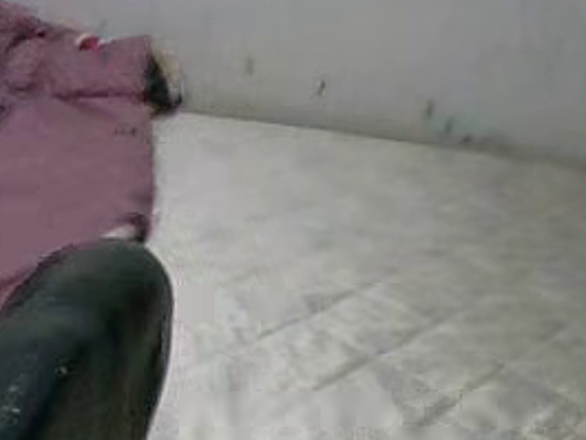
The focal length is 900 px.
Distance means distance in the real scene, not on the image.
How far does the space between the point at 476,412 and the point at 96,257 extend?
2.467ft

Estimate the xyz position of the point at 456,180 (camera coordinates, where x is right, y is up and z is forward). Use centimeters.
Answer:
(25.0, 6.1, 135.3)

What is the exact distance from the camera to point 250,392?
0.785 meters

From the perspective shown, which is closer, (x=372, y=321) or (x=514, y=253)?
(x=372, y=321)

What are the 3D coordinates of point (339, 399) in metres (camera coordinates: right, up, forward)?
(0.042, -0.159, 0.793)

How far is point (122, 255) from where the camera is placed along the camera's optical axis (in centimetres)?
9.6

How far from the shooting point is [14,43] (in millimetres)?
1306

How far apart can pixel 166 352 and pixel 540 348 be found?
870 millimetres

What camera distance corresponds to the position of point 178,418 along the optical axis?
29.09 inches

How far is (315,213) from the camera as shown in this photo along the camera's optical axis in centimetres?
115.0

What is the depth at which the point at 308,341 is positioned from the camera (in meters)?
0.872

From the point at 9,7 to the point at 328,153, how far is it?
1.645 feet

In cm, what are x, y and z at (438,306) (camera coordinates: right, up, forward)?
(16.1, -9.5, 97.7)

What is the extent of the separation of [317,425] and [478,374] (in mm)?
194

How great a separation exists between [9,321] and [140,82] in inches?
48.70

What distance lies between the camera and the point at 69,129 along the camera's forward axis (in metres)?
1.167

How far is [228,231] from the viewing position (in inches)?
41.88

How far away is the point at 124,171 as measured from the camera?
1089mm

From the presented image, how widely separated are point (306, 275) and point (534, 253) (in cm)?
33.6
